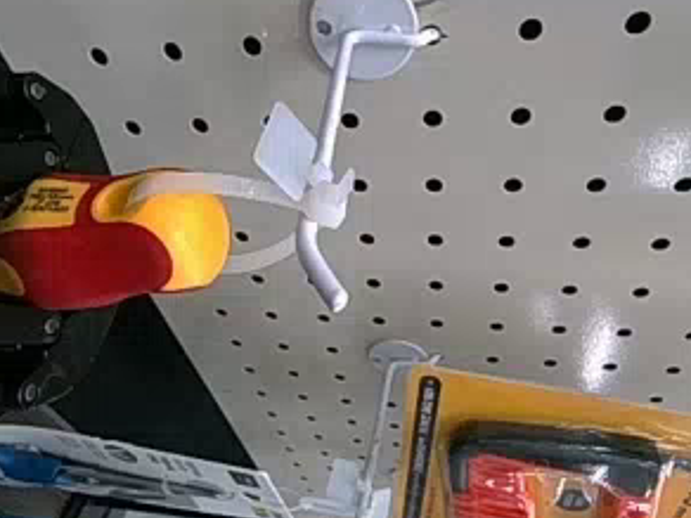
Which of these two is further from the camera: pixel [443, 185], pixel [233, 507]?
Pixel [233, 507]

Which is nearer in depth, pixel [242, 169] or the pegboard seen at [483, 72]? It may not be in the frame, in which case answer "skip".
The pegboard seen at [483, 72]

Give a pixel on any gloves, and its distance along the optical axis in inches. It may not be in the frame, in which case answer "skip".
skip

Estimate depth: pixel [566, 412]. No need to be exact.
7 inches

